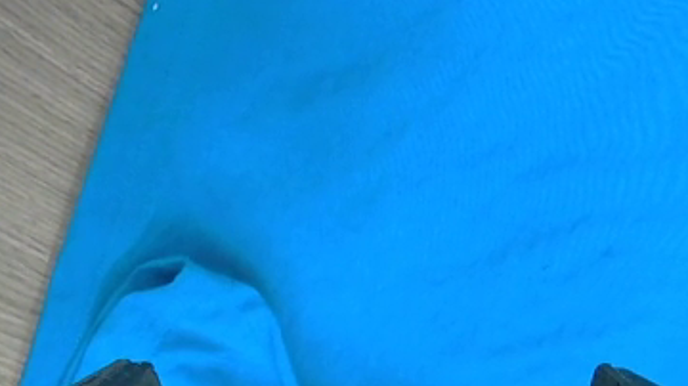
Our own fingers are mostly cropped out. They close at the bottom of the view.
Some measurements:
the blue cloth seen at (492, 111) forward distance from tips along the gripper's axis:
134 millimeters.
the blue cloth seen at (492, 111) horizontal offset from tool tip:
Right by 40 millimeters.
